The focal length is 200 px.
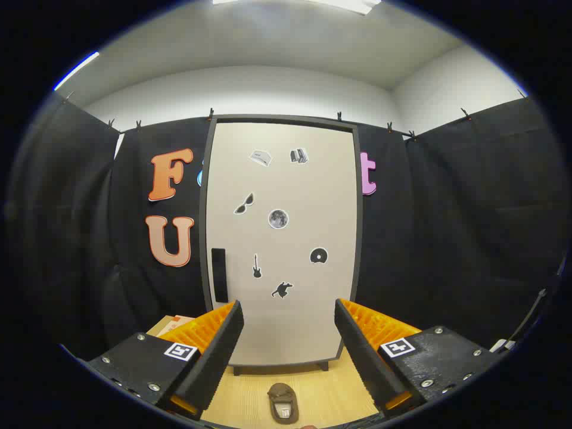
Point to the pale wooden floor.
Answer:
[328, 387]

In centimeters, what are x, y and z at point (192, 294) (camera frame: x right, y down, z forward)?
(-50.4, 48.5, 88.4)

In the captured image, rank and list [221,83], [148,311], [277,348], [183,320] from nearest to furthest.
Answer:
[277,348]
[183,320]
[148,311]
[221,83]

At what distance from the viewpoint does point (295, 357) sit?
0.39m

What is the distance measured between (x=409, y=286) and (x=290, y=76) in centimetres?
186.0

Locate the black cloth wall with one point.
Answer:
(78, 238)

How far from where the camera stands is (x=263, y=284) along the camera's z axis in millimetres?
394

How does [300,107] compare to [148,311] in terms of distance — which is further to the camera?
[300,107]

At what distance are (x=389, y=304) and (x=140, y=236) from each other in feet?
5.20

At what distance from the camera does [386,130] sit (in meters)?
1.12

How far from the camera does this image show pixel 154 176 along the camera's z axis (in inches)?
35.47

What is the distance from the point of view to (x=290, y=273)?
0.41 metres

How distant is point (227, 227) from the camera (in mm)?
390

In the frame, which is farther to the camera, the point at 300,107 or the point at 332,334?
the point at 300,107

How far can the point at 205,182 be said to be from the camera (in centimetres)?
39.0

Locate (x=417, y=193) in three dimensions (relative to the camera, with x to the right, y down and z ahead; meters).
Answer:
(0.730, -0.140, 0.908)

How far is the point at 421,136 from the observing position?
0.82 metres

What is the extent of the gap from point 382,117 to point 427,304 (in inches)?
57.74

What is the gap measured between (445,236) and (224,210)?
0.94 m
